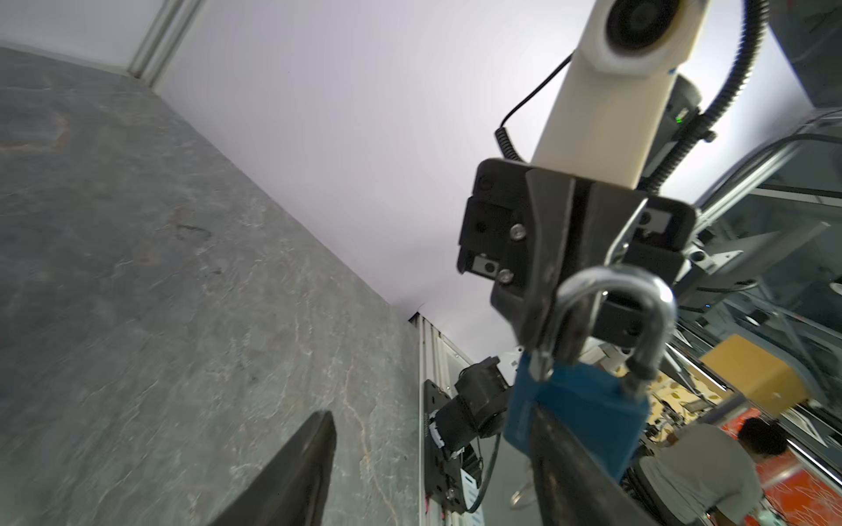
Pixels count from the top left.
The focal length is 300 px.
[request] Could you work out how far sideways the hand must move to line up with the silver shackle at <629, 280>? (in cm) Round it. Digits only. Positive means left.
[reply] -5
